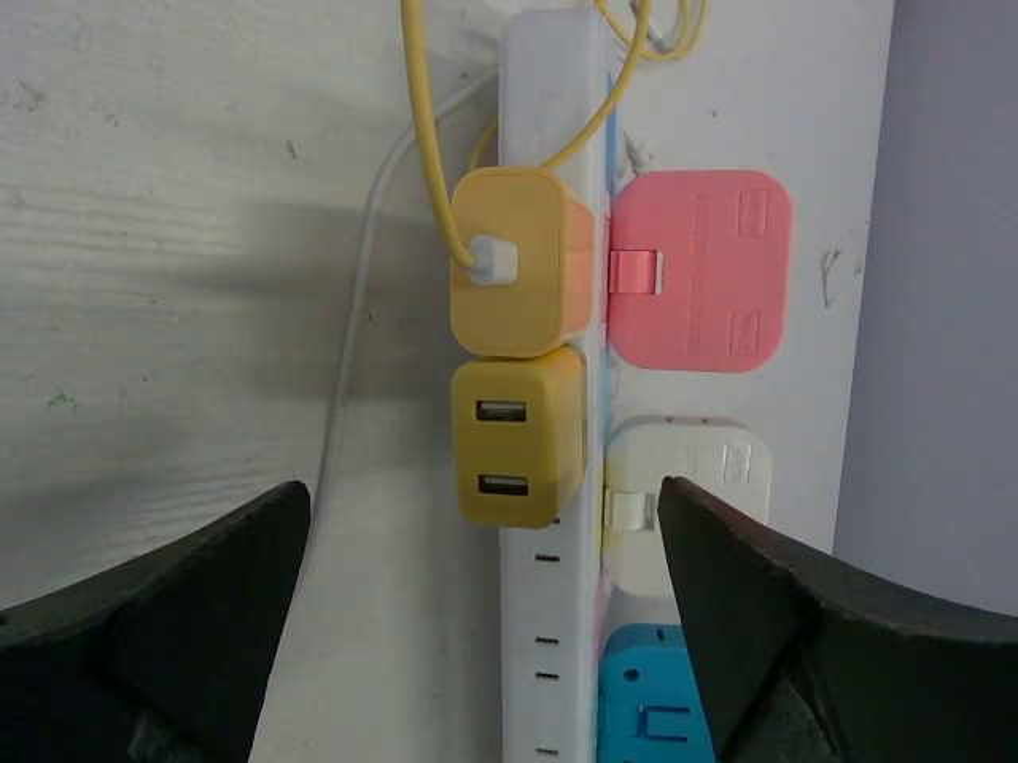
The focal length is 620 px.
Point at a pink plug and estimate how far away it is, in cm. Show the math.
Location: (697, 271)
Edge pixels: (694, 371), (703, 171)
Size in pixels = sqrt((703 - 694)^2 + (371 - 171)^2) = 200 px
Real size: about 6.6 cm
Distance from the camera = focal length * real size / size in pixels = 620 * 6.6 / 200 = 20.5 cm
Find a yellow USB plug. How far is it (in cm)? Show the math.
Location: (512, 437)
Edge pixels: (517, 360), (517, 526)
Size in pixels = 526 - 360 = 166 px
Real size: about 4.2 cm
Distance from the camera = focal length * real size / size in pixels = 620 * 4.2 / 166 = 15.7 cm
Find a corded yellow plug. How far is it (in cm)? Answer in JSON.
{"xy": [517, 286], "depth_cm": 15.0}
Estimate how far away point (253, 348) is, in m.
0.177
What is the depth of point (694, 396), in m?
0.359
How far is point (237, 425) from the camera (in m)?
0.177
